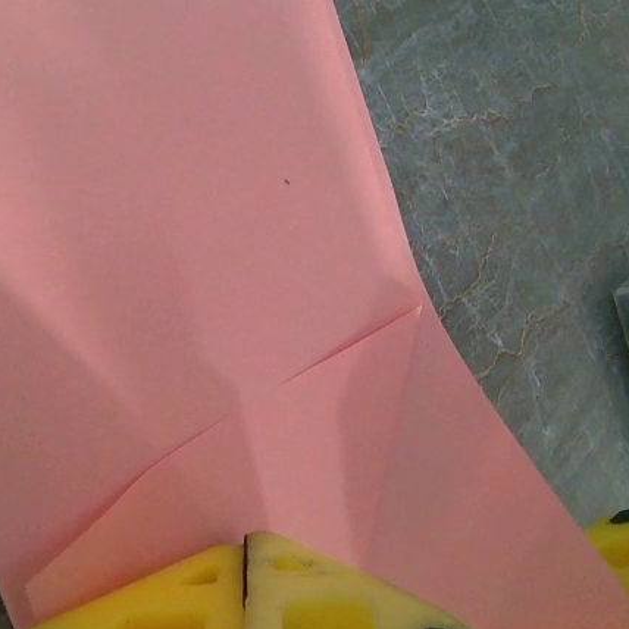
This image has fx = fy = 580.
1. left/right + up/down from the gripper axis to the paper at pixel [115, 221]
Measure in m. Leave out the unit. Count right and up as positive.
(-0.022, +0.052)
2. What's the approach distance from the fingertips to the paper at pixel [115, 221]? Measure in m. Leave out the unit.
0.018
